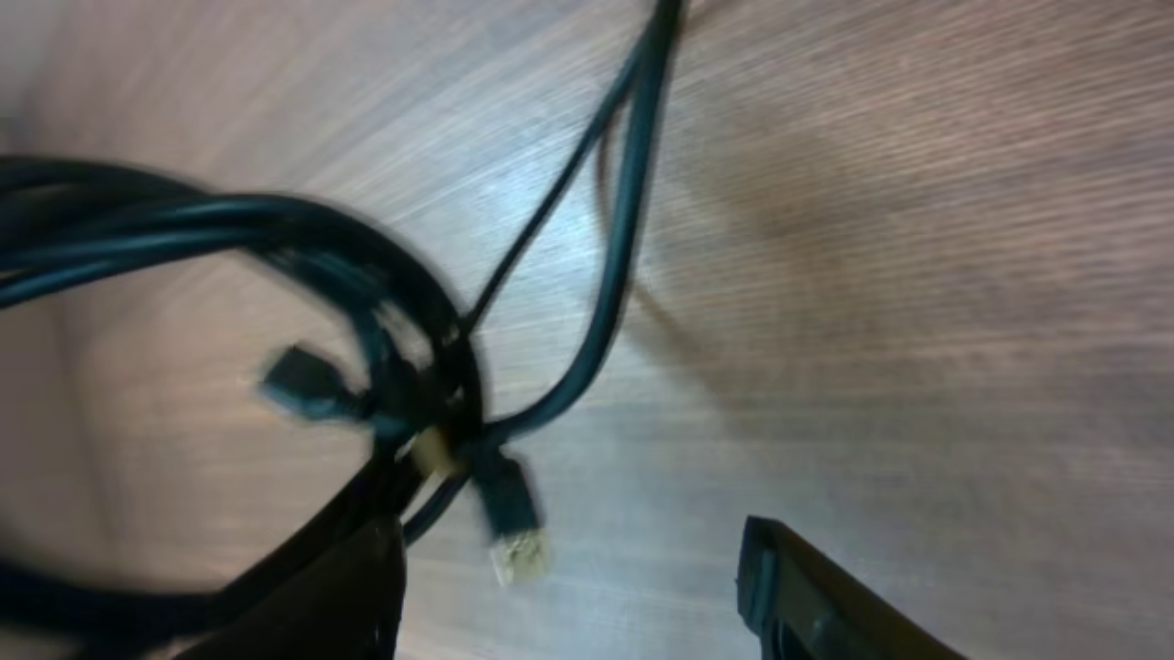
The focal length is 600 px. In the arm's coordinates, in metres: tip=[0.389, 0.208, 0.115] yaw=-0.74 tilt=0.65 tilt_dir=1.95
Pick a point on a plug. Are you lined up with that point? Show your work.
Plug: at (496, 470)
Going straight down, the gripper lands at: (798, 383)
Offset right in the image: about -0.048 m
Offset up in the image: about -0.010 m
Image right, in the arm's axes = (cos(yaw), sin(yaw)) = (cos(-0.74), sin(-0.74)) = (0.738, -0.674)
Image up, in the arm's axes = (-sin(yaw), cos(yaw)) = (0.674, 0.738)
Move = offset right * image right + offset up * image up = -0.048 * (0.738, -0.674) + (-0.010) * (0.674, 0.738) = (-0.042, 0.025) m
Target = tip + move = (0.389, 0.208) + (-0.042, 0.025) = (0.347, 0.233) m
Distance to move = sqrt((-0.042)^2 + 0.025^2) = 0.049 m
Lined up (within 0.02 m)? 0.049 >= 0.02, so no
